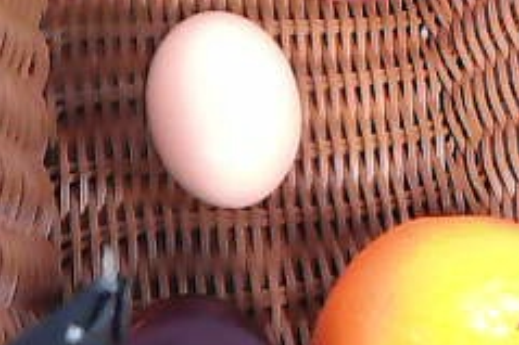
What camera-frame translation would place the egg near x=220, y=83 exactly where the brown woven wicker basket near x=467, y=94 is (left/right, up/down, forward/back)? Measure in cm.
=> right 7.6 cm; down 0.5 cm; forward 5.4 cm
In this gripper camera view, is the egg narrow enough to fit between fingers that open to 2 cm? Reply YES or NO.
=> NO
